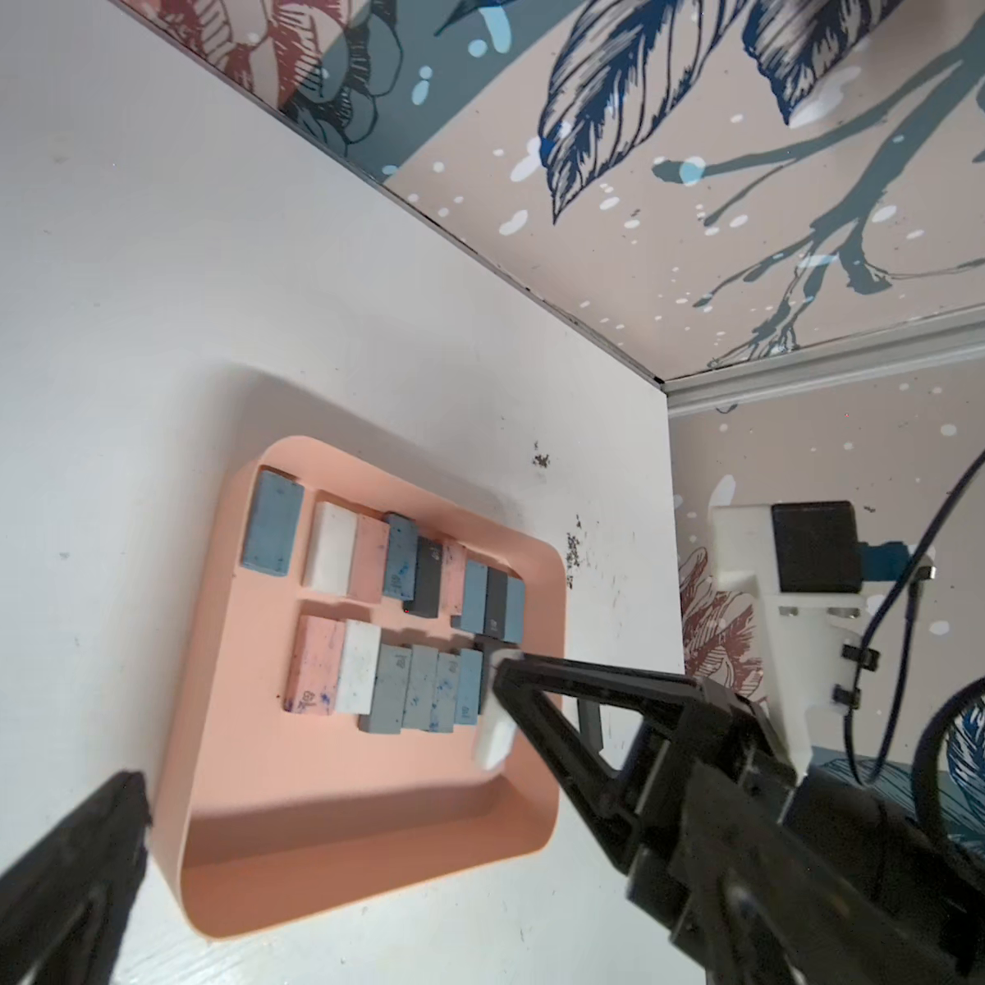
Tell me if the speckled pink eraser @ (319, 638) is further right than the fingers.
no

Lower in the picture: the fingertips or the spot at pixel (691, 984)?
In the picture, the spot at pixel (691, 984) appears lower than the fingertips.

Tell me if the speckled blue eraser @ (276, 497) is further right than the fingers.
no

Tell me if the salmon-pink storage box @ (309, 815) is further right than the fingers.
no

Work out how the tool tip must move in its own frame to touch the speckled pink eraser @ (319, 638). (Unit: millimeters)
In the end effector's frame, the offset from the fingertips to the speckled pink eraser @ (319, 638) is 47 millimeters to the left, 107 millimeters down and 157 millimeters forward.

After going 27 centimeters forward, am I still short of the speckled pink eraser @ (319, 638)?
no

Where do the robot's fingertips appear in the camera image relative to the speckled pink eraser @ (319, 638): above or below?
The robot's fingertips appear below the speckled pink eraser @ (319, 638) in the camera image.

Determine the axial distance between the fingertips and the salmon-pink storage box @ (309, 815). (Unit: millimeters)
I'd say 116 millimeters.

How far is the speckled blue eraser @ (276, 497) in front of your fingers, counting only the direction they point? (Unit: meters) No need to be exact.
Close to 0.18 meters.

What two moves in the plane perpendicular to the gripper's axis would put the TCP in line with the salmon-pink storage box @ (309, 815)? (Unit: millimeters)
Shift 52 millimeters to the left and 179 millimeters down.

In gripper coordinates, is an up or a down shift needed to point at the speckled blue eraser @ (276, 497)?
In gripper coordinates, the vertical direction toward the speckled blue eraser @ (276, 497) is down.

